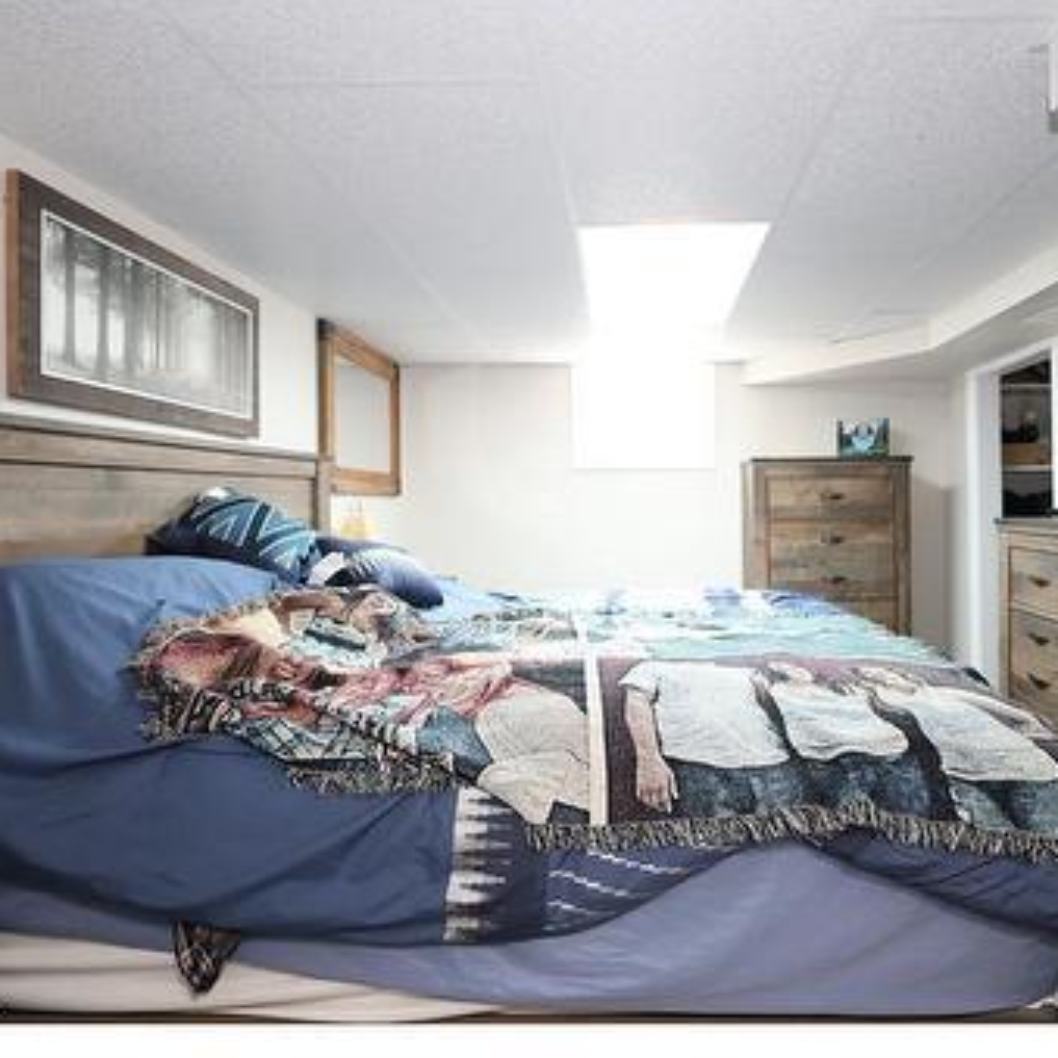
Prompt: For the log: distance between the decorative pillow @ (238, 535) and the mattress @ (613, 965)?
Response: Approximately 1.37 metres

